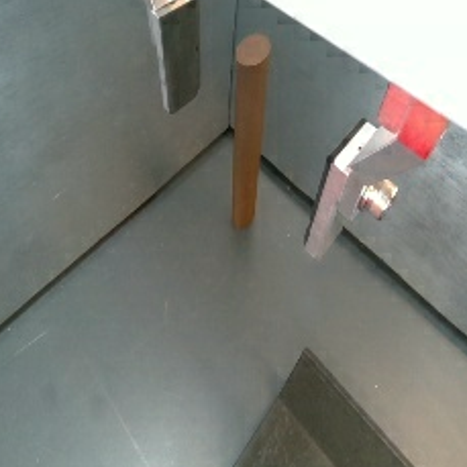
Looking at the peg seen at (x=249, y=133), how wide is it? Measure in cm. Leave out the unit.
2.4
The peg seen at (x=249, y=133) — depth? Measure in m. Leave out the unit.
0.264
